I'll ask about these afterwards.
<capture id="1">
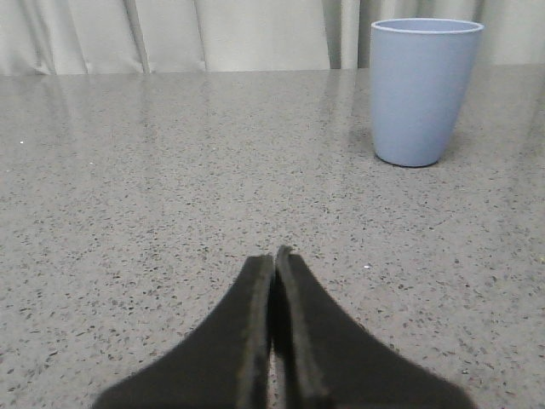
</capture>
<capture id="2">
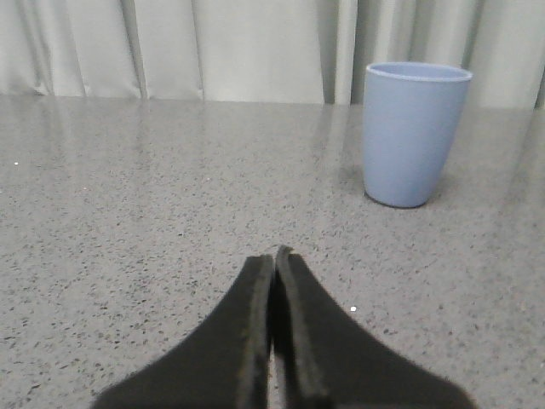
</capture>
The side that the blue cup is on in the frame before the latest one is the right.
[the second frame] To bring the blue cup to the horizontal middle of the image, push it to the left.
